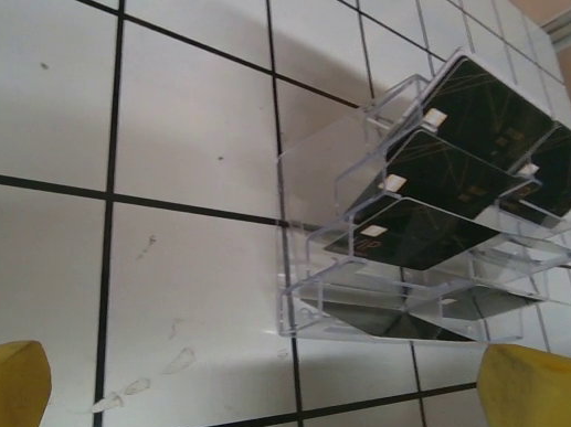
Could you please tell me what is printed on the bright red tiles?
The tiles are white, not red.

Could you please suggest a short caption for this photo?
Clear holder with dark cards on tiles

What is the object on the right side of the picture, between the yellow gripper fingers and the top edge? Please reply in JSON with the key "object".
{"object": "clear plastic card holder"}

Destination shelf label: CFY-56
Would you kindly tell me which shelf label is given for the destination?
CFY-56

Distance of the rack @ <306, 303> from the lens (cm)?
24.3

